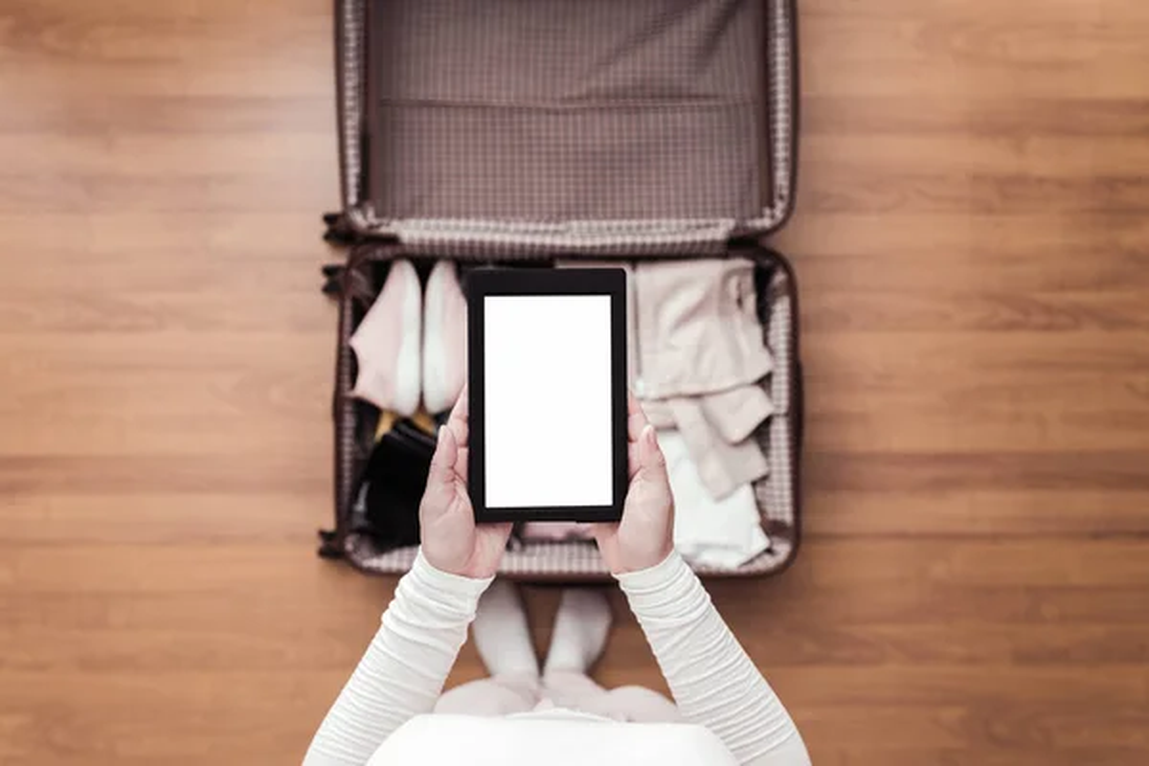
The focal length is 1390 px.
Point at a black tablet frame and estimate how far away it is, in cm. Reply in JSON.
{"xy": [479, 380], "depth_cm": 112.7}
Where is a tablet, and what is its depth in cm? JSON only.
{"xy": [546, 393], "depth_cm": 113.9}
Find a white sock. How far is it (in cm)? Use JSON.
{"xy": [504, 632], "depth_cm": 154.4}
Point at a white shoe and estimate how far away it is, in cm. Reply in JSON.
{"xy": [391, 343], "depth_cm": 151.2}
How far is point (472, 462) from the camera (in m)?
1.119
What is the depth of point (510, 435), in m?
1.132
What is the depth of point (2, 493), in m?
1.573
